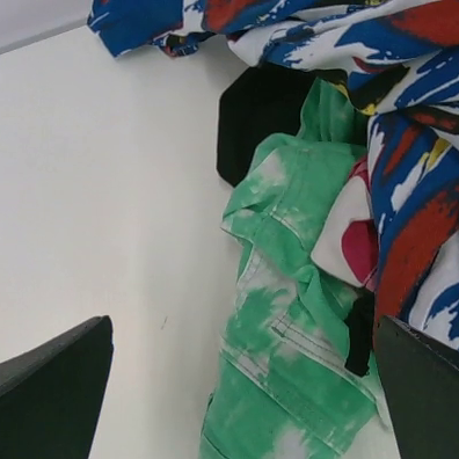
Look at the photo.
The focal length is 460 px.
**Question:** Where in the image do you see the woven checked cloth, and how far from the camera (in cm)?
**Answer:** not in view

**Question:** Give a pixel on any half-buried black cloth, and its distance along the optical axis in cm.
**Answer:** (257, 117), 37.9cm

